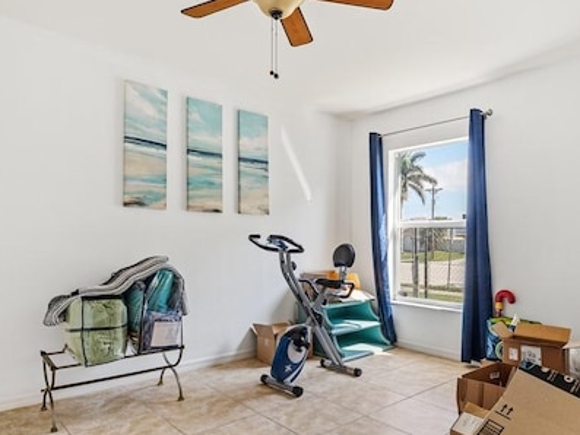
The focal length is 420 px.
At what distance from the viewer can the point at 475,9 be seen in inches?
103

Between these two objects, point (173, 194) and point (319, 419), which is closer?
point (319, 419)

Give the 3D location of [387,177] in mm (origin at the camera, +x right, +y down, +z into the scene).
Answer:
(1118, -445, 4647)

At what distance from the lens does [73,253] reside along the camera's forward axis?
3145mm

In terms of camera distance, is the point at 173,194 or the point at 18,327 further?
the point at 173,194

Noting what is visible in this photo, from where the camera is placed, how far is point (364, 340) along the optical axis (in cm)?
439

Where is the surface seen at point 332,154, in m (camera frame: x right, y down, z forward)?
(0.52, -0.74, 4.94)

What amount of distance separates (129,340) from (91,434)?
58 cm

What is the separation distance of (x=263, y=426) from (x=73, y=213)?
2032mm

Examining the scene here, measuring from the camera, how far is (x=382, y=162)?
4.60m

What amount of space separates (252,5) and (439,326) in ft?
10.7

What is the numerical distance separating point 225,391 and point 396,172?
9.67 ft

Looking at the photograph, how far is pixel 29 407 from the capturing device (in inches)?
113

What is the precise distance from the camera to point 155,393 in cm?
311

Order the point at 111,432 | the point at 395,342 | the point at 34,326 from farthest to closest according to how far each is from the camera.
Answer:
the point at 395,342
the point at 34,326
the point at 111,432

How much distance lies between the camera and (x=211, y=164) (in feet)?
12.6

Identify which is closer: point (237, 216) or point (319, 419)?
point (319, 419)

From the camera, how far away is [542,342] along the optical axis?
1.83 m

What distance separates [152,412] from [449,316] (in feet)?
9.01

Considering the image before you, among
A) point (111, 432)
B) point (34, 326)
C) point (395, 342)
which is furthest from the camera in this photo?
point (395, 342)

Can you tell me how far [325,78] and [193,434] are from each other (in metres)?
3.02

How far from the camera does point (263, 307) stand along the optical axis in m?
4.17

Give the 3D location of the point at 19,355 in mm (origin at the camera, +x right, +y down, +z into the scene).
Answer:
(-1803, 935, 2893)
